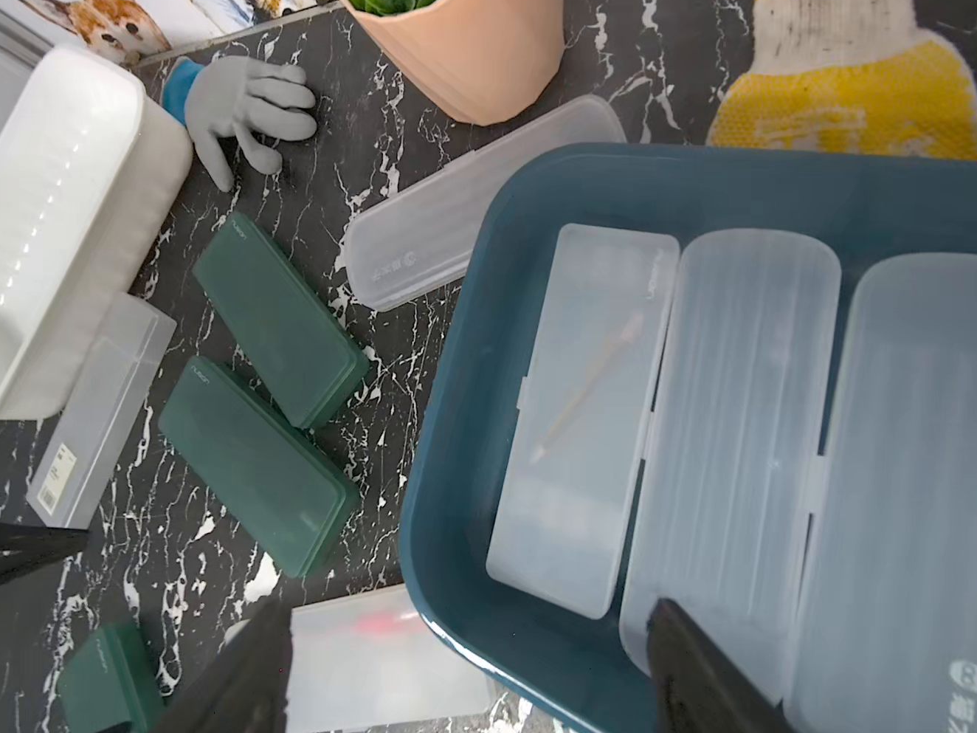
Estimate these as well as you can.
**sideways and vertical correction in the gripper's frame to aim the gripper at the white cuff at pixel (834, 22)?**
right: 0.208 m, up: 0.114 m

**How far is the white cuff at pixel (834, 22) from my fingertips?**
approx 0.361 m

